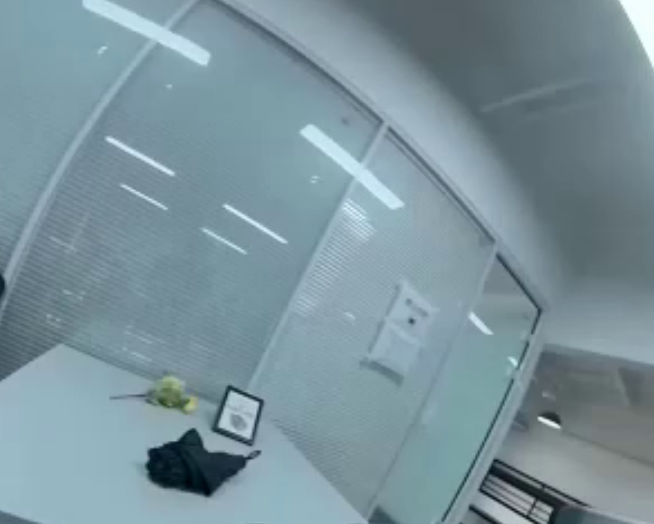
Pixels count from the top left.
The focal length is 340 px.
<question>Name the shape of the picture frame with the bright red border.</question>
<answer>The frame is black; it's rectangular.</answer>
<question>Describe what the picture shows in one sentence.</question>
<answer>A tilted view of an office shows a white table with a yellowish flower, a small framed picture and a bundled black umbrella, in front of a glass partition with blinds.</answer>
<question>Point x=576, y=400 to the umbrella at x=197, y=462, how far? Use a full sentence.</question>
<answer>The segment joining point x=576, y=400 and the umbrella at x=197, y=462 has a length of 5.28 m.</answer>
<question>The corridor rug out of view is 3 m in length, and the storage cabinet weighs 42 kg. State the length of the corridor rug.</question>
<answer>The corridor rug is 3 m long.</answer>
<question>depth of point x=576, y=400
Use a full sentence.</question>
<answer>The estimated depth of point x=576, y=400 from the camera is 3.92 m.</answer>
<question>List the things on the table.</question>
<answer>Flower, framed picture, black umbrella</answer>
